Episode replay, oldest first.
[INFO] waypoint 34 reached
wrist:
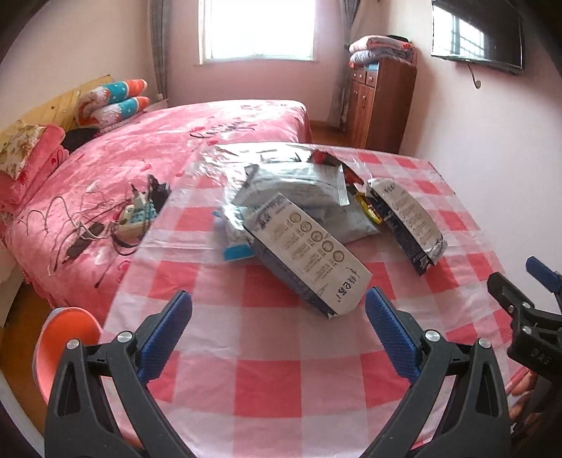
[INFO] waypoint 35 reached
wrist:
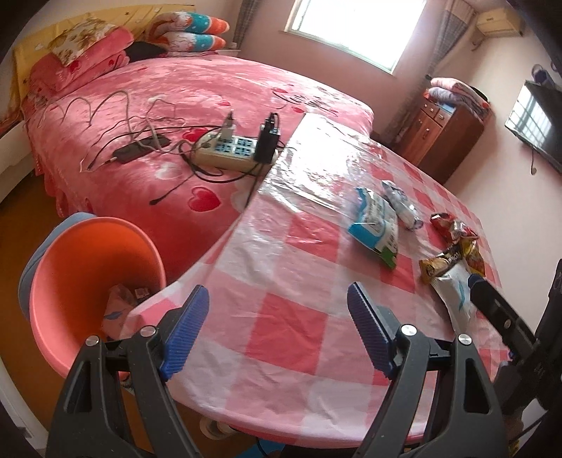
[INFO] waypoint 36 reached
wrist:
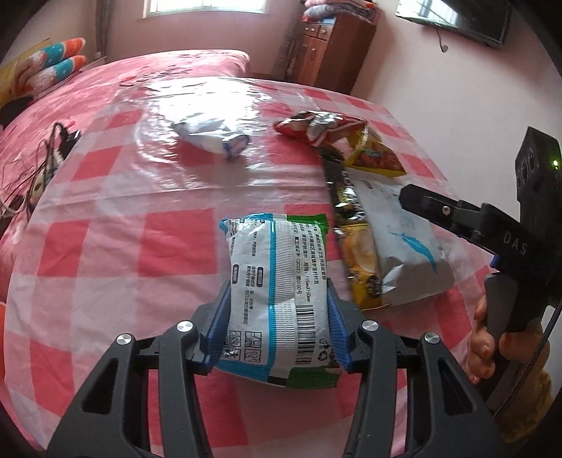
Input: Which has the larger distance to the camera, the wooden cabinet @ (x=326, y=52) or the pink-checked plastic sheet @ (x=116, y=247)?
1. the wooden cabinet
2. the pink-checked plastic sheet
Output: 1
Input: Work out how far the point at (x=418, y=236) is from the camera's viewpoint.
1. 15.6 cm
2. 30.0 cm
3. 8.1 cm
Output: 1
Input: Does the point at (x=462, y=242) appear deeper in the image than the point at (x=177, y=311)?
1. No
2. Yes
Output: 2
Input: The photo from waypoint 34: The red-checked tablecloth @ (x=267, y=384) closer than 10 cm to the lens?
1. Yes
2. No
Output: 2
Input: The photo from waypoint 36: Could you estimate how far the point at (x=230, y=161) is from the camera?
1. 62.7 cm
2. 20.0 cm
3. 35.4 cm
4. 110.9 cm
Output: 2
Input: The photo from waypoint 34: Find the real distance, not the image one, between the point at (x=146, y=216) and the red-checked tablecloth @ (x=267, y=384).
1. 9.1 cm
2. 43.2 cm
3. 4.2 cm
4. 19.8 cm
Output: 2
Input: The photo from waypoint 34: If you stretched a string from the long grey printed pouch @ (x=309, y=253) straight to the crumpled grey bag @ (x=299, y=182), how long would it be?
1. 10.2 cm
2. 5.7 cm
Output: 1
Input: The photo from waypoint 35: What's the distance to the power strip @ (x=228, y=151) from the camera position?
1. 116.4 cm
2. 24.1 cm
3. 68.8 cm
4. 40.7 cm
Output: 4
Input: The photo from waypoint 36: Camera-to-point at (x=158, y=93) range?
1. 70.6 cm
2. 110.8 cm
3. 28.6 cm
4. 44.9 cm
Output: 3
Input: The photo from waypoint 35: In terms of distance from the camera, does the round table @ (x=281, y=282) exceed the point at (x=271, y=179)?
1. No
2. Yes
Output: 1
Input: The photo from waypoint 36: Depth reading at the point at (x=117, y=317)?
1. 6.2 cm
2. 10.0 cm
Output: 2
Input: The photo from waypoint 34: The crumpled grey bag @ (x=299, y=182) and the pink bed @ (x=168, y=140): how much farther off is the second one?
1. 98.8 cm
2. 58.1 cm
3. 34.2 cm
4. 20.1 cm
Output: 2
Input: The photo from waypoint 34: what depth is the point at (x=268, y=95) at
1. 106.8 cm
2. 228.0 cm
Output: 2
